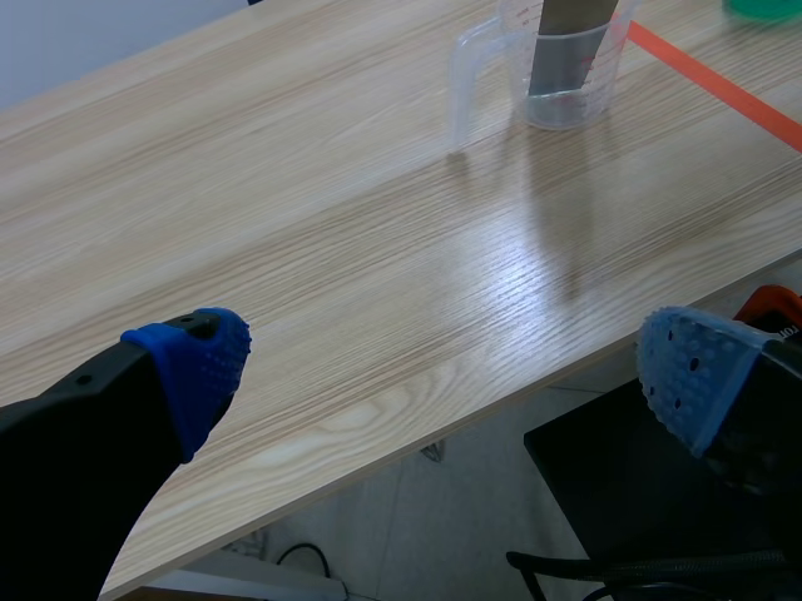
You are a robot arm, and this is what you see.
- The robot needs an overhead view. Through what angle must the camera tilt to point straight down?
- 35°
